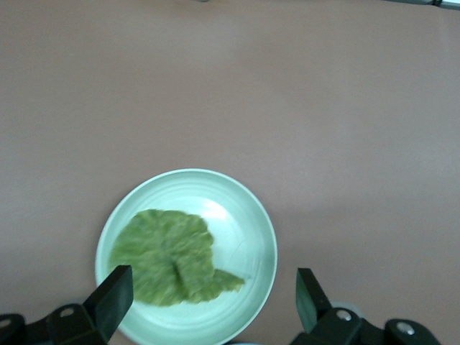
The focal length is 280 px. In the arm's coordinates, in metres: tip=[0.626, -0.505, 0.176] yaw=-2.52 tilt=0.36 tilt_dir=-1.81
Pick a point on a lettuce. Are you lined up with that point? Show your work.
Lettuce: pixel (169, 259)
Going straight down, the gripper lands at: (186, 251)
Gap right in the image ≈ -0.018 m
Gap up in the image ≈ -0.008 m
Image right, in the arm's axes = (cos(yaw), sin(yaw)) = (cos(-2.52), sin(-2.52)) = (-0.813, -0.582)
Image up, in the arm's axes = (-sin(yaw), cos(yaw)) = (0.582, -0.813)
Move = gap right · image right + gap up · image up = -0.018 · (-0.813, -0.582) + (-0.008) · (0.582, -0.813) = (0.010, 0.017) m
Target = tip + move = (0.626, -0.505) + (0.010, 0.017) = (0.636, -0.488) m
Distance to move = √(0.010² + 0.017²) = 0.01972 m
Lined up (within 0.02 m)? 0.01972 < 0.02, so yes
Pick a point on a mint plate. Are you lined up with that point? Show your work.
Mint plate: pixel (251, 215)
Going straight down, the gripper lands at: (186, 251)
Gap right in the image ≈ 0.076 m
Gap up in the image ≈ 0.038 m
Image right, in the arm's axes = (cos(yaw), sin(yaw)) = (cos(-2.52), sin(-2.52)) = (-0.813, -0.582)
Image up, in the arm's axes = (-sin(yaw), cos(yaw)) = (0.582, -0.813)
Move = gap right · image right + gap up · image up = 0.076 · (-0.813, -0.582) + 0.038 · (0.582, -0.813) = (-0.040, -0.075) m
Target = tip + move = (0.626, -0.505) + (-0.040, -0.075) = (0.586, -0.580) m
Distance to move = √((-0.040)² + (-0.075)²) = 0.085 m
Lined up (within 0.02 m)? 0.085 ≥ 0.02, so no
